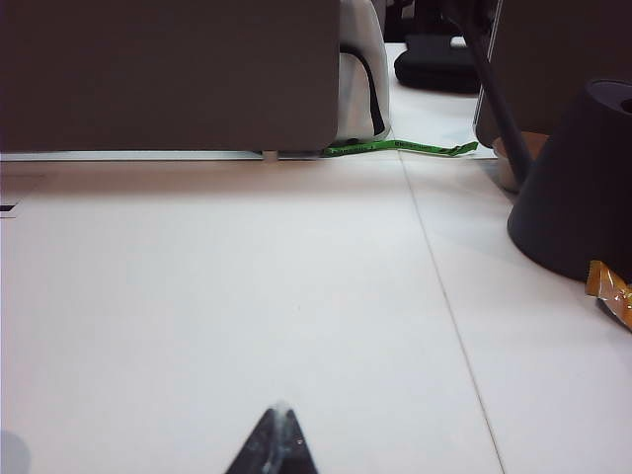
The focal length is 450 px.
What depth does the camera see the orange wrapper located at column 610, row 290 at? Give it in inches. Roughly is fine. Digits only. 17
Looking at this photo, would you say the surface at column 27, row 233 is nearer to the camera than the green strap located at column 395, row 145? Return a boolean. True
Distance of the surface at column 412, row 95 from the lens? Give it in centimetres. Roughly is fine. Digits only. 93
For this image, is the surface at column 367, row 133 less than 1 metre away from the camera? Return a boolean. True
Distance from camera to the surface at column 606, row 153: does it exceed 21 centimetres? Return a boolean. True
